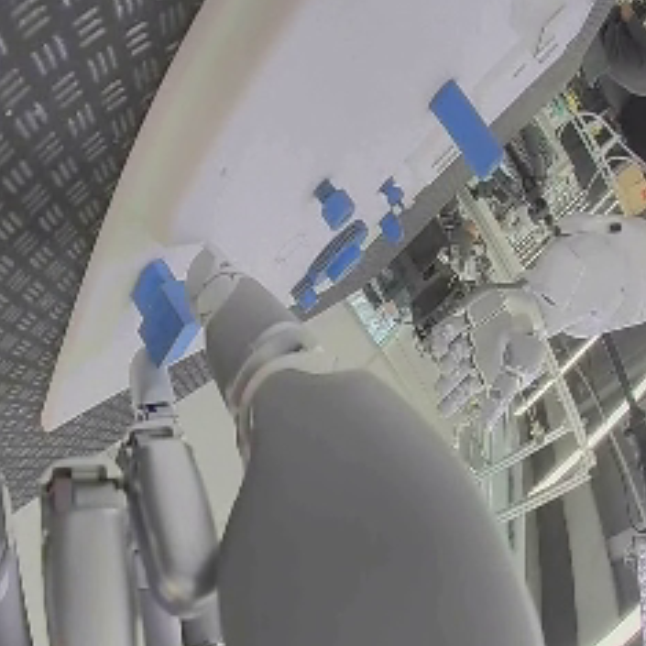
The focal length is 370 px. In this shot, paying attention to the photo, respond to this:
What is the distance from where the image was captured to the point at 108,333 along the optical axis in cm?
13.3

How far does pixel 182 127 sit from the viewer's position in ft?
0.274

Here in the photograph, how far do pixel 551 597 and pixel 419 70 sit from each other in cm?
297.4

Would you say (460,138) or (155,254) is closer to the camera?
(155,254)

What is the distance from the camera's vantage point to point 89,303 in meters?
0.107

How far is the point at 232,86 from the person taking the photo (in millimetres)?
78

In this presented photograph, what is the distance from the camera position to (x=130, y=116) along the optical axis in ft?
0.268

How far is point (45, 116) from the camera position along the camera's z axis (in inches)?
2.43

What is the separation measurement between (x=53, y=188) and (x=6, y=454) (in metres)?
0.130

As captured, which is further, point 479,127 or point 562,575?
point 562,575

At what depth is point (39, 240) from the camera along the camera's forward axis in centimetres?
8.1

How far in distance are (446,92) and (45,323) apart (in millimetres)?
180

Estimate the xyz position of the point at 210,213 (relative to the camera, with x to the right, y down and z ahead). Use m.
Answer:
(-0.032, -0.027, 0.105)

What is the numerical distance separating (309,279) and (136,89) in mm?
245

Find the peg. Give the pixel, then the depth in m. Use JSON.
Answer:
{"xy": [163, 306], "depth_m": 0.118}

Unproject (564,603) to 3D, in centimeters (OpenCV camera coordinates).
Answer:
(176.3, 138.3, 199.3)

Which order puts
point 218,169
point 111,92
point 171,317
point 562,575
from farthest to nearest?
point 562,575
point 171,317
point 218,169
point 111,92

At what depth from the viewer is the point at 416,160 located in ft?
0.915
